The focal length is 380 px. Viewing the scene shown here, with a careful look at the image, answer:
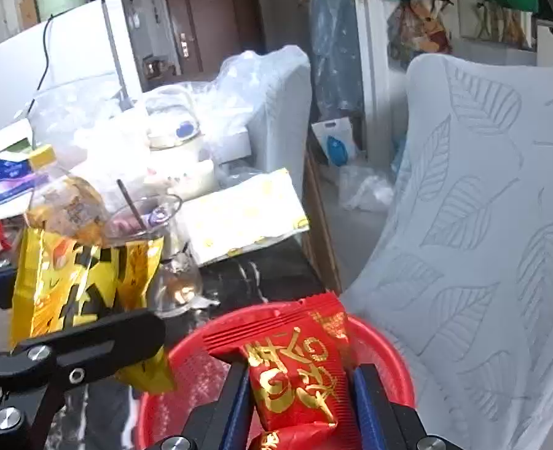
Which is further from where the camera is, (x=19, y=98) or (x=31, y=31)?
(x=19, y=98)

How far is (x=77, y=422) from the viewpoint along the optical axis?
10.81 inches

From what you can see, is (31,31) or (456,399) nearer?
(456,399)

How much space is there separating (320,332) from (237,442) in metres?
0.047

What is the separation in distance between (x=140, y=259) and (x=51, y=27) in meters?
1.033

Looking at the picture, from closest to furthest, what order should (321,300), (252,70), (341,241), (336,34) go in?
(321,300)
(252,70)
(341,241)
(336,34)

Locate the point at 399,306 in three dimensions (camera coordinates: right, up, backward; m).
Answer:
(0.186, -0.121, -0.542)

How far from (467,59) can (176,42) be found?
2.753m

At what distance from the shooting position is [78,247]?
0.134m

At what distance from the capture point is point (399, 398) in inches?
7.85

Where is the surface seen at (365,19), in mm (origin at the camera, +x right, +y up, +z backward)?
(414, 1026, -1641)

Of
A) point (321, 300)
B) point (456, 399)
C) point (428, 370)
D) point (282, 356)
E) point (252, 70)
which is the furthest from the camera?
point (252, 70)

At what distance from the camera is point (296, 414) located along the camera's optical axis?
0.096m

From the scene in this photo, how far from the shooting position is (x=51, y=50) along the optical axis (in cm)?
82.6

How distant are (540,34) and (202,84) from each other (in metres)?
1.277

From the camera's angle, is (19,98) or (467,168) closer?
(467,168)

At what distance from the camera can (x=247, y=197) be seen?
461mm

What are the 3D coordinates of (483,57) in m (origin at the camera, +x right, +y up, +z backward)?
(1.034, 0.906, -1.615)

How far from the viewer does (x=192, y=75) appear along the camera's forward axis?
3.576m

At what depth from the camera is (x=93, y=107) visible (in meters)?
0.627

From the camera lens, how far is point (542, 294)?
0.335m

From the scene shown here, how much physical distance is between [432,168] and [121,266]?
1.570 feet

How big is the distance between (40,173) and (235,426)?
36.7cm
